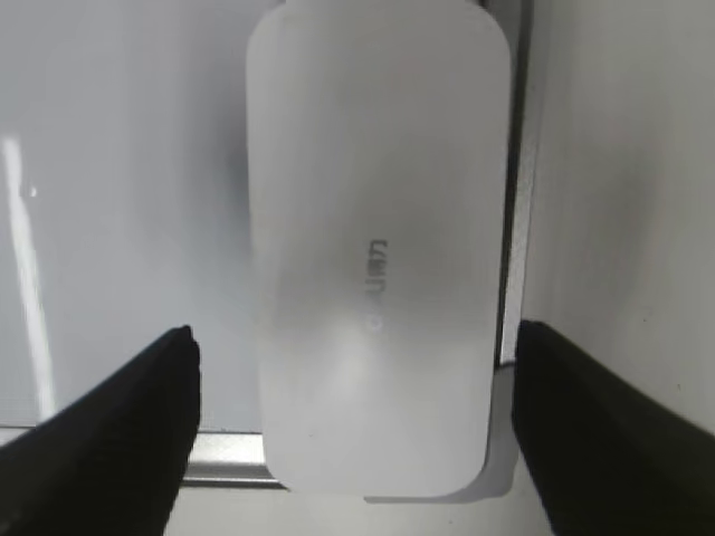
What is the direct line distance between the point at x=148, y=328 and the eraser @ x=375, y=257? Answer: approx. 0.085 m
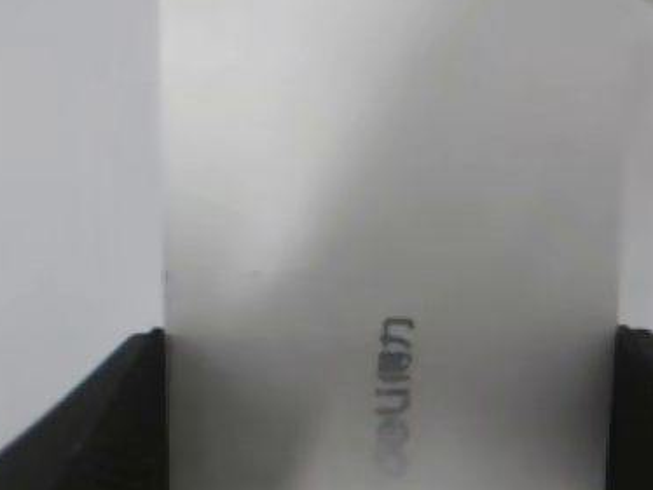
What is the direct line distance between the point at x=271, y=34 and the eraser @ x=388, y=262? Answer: approx. 0.032 m
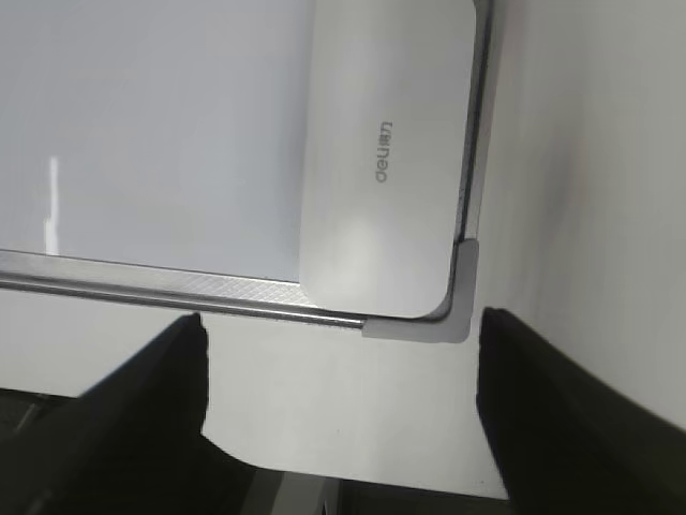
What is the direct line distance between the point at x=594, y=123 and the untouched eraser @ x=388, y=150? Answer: approx. 0.094 m
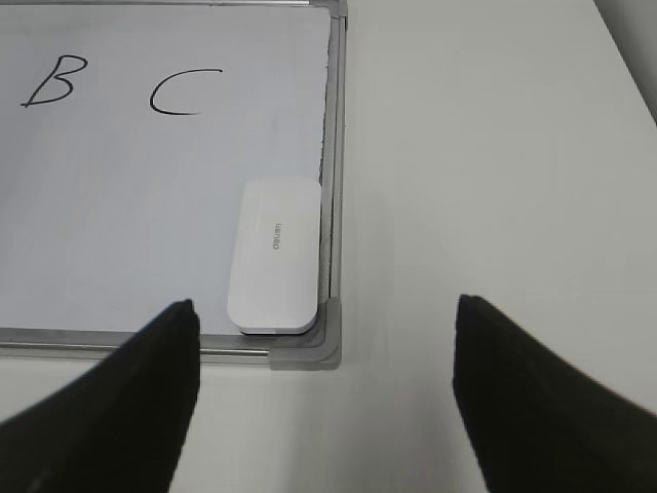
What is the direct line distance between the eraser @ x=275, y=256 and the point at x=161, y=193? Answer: approx. 0.133 m
